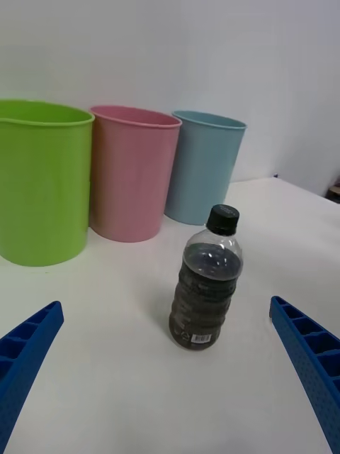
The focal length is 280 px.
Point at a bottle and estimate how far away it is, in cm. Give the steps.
Position in the image: (206, 284)
Edges: (179, 271), (235, 283)
Size in the image = sqrt((235 - 179)^2 + (283 - 271)^2) = 57 px
Physical size ≈ 6.5 cm
Depth = focal length * physical size / size in the image = 280 * 6.5 / 57 = 31.9 cm
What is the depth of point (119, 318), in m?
0.379
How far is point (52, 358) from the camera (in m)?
0.315
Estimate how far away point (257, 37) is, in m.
0.680
